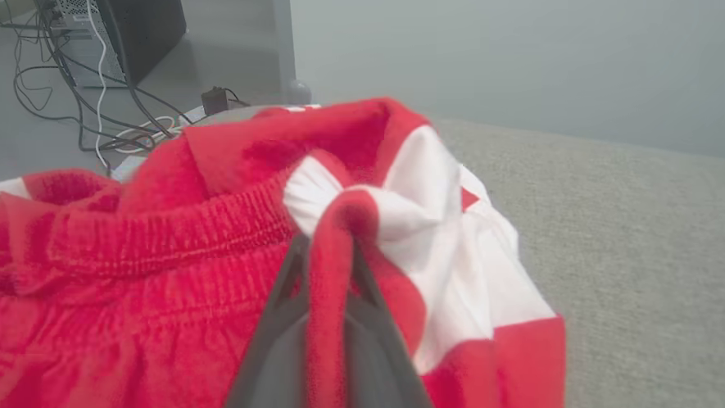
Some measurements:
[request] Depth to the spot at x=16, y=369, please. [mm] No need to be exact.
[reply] It's about 110 mm away.
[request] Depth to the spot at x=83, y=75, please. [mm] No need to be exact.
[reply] It's about 1143 mm away.
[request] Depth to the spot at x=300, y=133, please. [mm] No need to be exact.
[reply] It's about 159 mm away.
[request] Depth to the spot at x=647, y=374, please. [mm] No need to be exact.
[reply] It's about 147 mm away.
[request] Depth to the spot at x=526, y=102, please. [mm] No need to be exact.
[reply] It's about 555 mm away.
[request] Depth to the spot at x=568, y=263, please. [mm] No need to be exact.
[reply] It's about 189 mm away.
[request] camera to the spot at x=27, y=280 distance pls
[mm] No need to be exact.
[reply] 126 mm from the camera.
